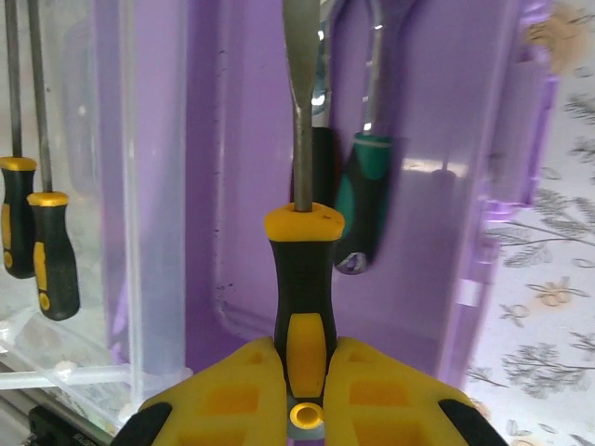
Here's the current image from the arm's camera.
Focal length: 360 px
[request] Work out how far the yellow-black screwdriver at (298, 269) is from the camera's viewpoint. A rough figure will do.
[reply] 81 mm
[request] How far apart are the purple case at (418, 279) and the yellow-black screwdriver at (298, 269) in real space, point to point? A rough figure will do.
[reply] 106 mm
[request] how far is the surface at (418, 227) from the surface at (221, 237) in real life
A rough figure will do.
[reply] 118 mm
